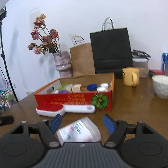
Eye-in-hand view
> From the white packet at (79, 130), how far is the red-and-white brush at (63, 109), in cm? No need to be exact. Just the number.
15
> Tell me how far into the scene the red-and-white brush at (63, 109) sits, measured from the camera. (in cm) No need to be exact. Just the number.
32
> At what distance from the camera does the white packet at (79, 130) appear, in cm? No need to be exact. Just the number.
19
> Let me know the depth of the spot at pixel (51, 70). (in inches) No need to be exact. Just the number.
38
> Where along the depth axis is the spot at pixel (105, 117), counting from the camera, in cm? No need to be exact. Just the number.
12
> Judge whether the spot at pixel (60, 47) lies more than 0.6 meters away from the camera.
Yes
